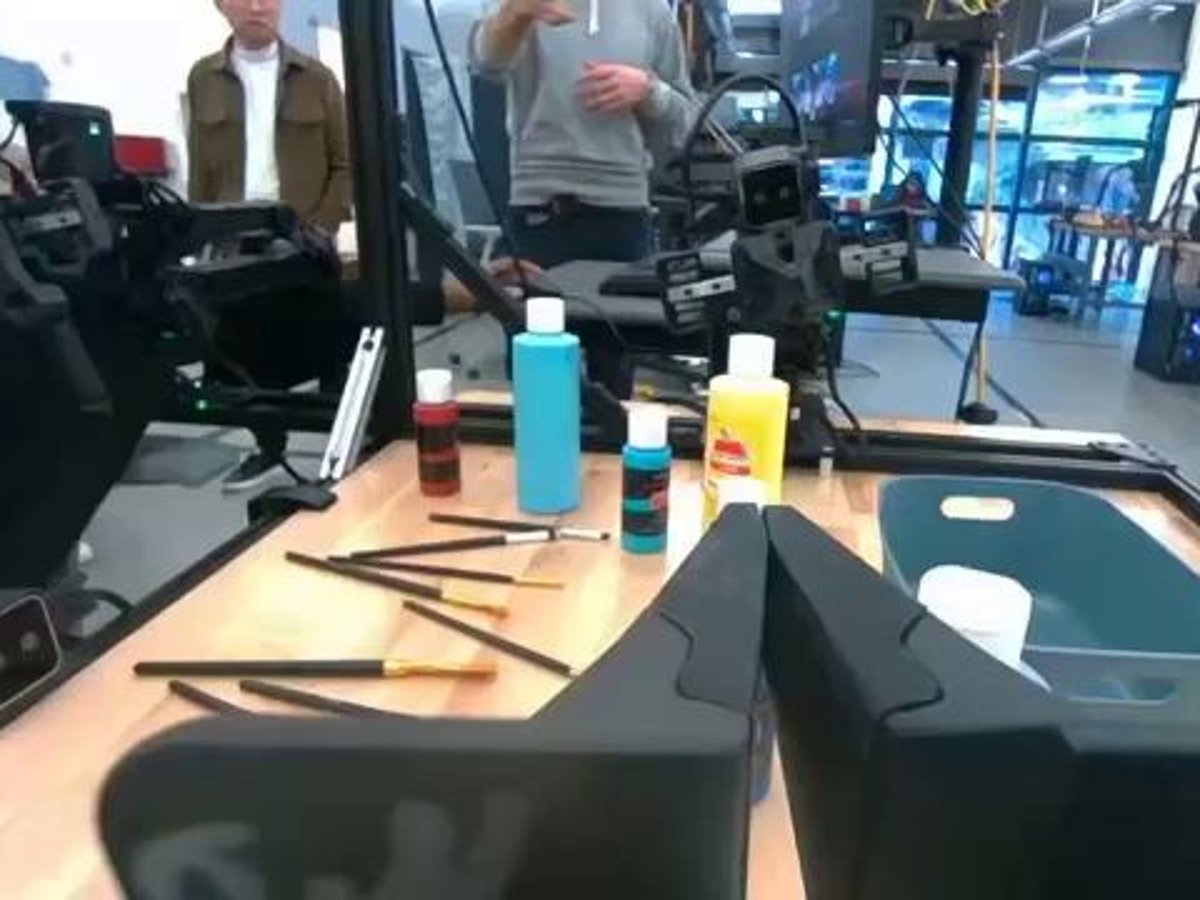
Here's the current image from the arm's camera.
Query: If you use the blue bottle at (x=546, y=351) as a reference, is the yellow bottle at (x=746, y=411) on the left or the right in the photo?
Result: right
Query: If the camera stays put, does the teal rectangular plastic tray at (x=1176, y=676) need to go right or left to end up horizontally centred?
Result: left
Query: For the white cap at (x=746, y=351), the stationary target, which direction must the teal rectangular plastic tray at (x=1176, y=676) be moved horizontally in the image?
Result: left
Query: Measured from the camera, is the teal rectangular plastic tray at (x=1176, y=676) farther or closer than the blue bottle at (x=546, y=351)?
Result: closer
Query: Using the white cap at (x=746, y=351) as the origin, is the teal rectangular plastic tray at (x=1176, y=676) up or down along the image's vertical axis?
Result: down
